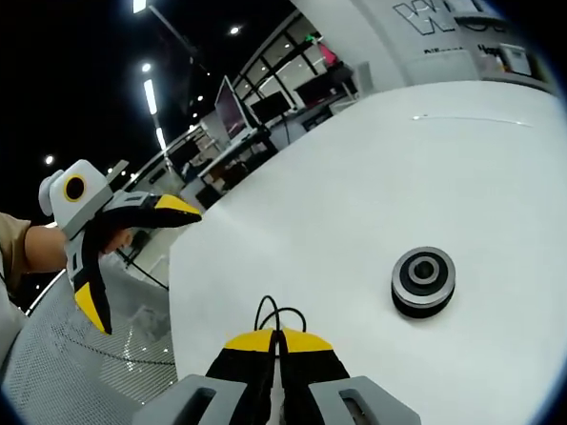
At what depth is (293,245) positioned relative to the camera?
21.6cm

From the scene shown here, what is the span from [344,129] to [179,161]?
3.121 m

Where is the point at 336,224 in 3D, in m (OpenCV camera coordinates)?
(0.055, 0.012, 0.204)

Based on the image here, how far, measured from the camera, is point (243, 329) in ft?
0.499

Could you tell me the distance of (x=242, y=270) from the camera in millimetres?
227

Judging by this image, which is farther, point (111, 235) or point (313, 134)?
point (313, 134)

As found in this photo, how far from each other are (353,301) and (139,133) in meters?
4.360

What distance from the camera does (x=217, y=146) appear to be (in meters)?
3.796

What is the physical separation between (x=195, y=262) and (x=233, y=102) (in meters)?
0.551

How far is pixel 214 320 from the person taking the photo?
17.7cm

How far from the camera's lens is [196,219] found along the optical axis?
0.161 metres

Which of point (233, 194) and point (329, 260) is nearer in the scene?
point (329, 260)

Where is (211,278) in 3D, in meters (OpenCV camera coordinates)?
(-0.099, 0.089, 0.251)

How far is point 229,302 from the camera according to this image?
19.1 centimetres

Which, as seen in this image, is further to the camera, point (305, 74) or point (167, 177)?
point (167, 177)

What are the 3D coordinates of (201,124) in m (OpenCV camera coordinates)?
(-1.822, -2.029, 3.982)

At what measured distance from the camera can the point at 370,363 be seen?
8.2 cm

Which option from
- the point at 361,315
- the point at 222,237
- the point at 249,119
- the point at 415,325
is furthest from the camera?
the point at 249,119

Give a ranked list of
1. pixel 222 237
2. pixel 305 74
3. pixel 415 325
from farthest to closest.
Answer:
pixel 305 74
pixel 222 237
pixel 415 325

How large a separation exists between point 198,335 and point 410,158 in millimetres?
334

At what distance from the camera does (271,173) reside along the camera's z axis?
0.503 m

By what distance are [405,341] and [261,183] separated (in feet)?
1.449

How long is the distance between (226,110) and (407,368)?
869 mm
